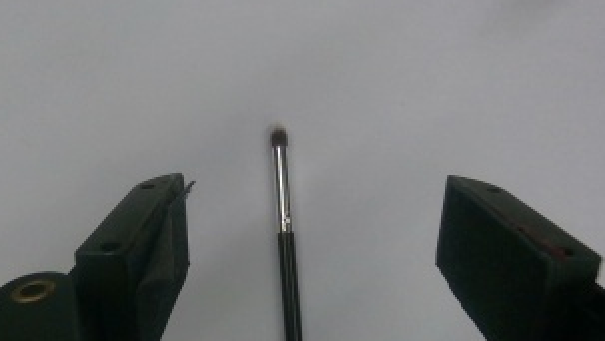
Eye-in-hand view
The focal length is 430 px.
- Compared with the spot at <24, 284>, is the spot at <420, 110> closer to the camera?
A. Yes B. No
- B.
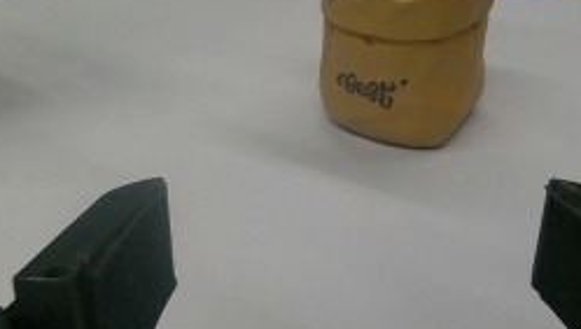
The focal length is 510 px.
- Compared with the spot at <383, 201>, is the spot at <320, 115> closer to the camera?
A. Yes B. No
- B.
